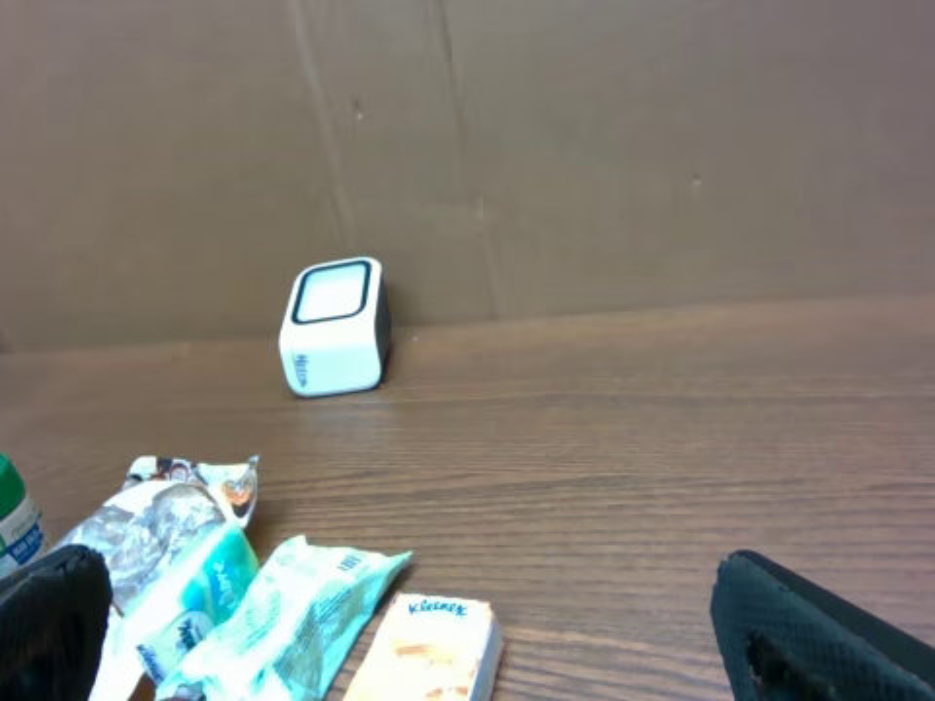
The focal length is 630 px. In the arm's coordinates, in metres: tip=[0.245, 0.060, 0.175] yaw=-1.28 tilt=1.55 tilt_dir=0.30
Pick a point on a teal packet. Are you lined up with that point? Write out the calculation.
Teal packet: pixel (271, 655)
Where the gripper would land if it went straight down: below the picture
Error right in the picture ≈ -0.096 m
Error up in the picture ≈ 0.121 m
Picture right, in the arm's axes = (cos(yaw), sin(yaw)) = (cos(-1.28), sin(-1.28)) = (0.287, -0.958)
Picture up, in the arm's axes = (-sin(yaw), cos(yaw)) = (0.958, 0.287)
Move = error right × picture right + error up × picture up = -0.096 × (0.287, -0.958) + 0.121 × (0.958, 0.287) = (0.088, 0.127) m
Target = tip + move = (0.245, 0.060) + (0.088, 0.127) = (0.333, 0.187) m
Length of the move = √(0.088² + 0.127²) = 0.155 m
Lined up (within 0.02 m)? 0.155 ≥ 0.02, so no
